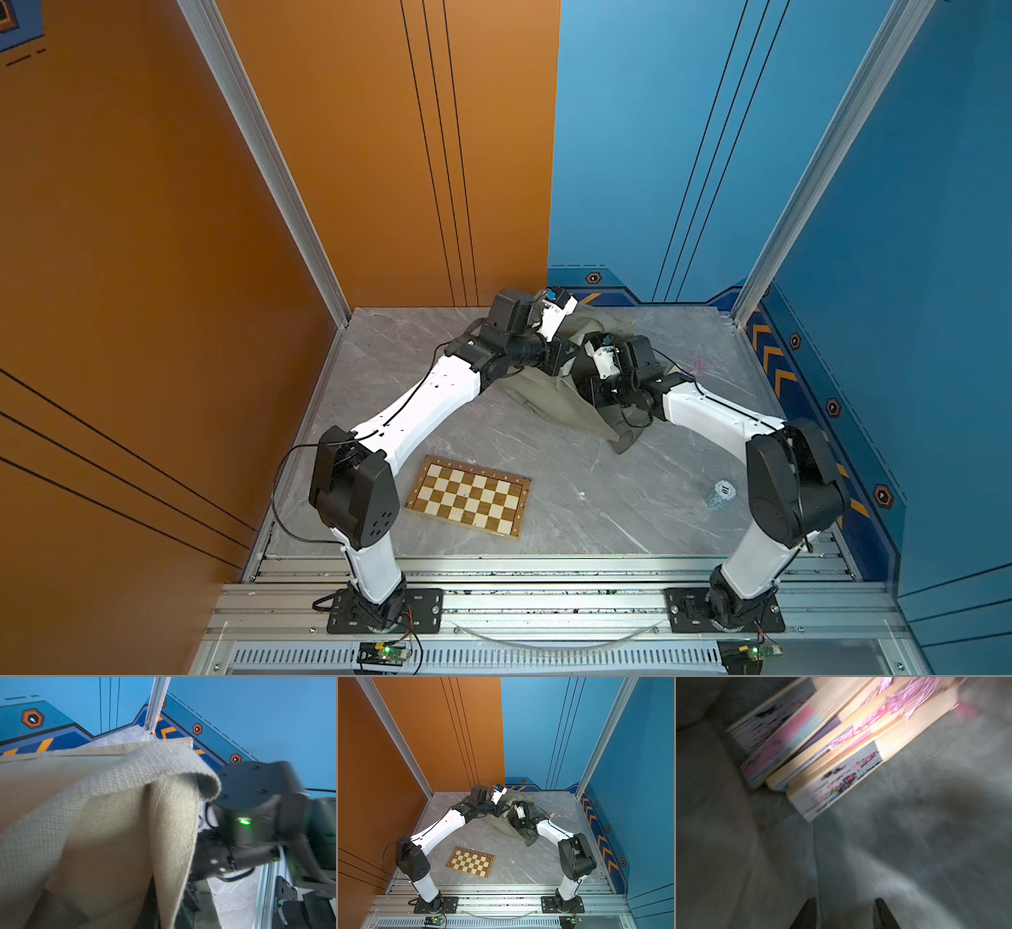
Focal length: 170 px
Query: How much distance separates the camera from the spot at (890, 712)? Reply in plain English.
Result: Along the camera's viewing axis, the spot at (890, 712) is 195 mm out.
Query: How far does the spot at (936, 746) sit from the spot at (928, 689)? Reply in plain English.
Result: The distance of the spot at (928, 689) from the spot at (936, 746) is about 58 mm.
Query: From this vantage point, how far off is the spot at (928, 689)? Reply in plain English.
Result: The camera depth at the spot at (928, 689) is 192 mm.
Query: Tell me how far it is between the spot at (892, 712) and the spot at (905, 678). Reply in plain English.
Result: Going straight from the spot at (892, 712) to the spot at (905, 678) covers 31 mm.
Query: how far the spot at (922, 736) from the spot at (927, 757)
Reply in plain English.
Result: A straight line from the spot at (922, 736) to the spot at (927, 757) would be 25 mm long.
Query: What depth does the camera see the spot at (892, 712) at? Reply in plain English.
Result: The range from the camera to the spot at (892, 712) is 195 mm.
